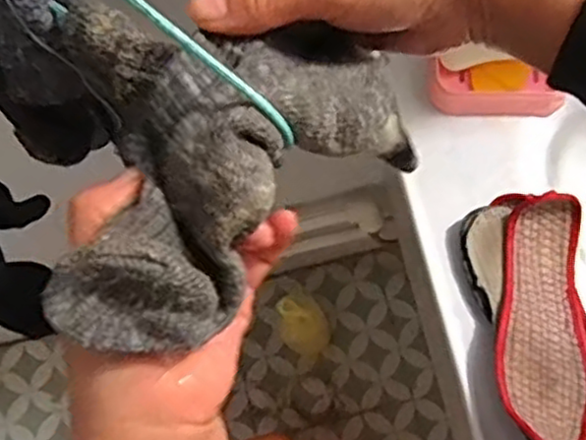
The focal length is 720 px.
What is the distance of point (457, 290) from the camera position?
1.971 feet

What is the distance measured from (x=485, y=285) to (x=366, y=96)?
0.345 m

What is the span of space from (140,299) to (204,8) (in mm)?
113

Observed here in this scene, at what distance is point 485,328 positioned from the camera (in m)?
0.586

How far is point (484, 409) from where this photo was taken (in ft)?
1.870

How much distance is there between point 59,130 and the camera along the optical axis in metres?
0.438

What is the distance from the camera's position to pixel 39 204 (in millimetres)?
389

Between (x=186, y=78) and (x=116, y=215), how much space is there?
5.6 cm

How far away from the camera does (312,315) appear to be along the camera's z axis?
111.5 cm

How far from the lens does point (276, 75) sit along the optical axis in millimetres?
279

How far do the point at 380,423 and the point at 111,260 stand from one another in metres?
1.112

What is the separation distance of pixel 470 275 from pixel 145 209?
0.386 metres

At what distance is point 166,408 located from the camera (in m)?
0.280

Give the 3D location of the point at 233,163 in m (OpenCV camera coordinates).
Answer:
(-0.019, -0.019, 0.257)

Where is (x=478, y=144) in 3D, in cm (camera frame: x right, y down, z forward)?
(16.8, -6.7, 63.1)

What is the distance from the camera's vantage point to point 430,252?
24.24 inches

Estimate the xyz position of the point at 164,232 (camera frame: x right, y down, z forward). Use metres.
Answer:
(-0.043, 0.005, 0.263)
